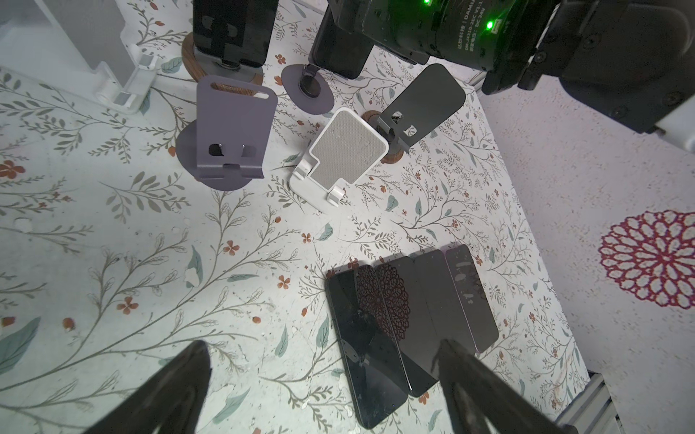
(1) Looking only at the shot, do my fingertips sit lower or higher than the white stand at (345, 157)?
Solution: Lower
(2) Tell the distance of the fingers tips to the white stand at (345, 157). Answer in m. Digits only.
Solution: 0.207
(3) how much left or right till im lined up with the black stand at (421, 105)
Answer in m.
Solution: right: 0.132
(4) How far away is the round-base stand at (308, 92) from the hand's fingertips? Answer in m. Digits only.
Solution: 0.341
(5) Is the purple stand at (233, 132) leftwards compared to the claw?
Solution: Yes
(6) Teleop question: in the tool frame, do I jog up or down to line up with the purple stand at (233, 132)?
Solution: up
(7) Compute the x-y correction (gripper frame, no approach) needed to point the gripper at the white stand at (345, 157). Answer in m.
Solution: right: 0.024; up: 0.020
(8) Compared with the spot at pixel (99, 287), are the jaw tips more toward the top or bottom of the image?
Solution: Bottom
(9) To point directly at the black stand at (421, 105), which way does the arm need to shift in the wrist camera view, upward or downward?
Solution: up
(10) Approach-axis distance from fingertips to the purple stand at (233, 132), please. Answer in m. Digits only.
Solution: 0.152
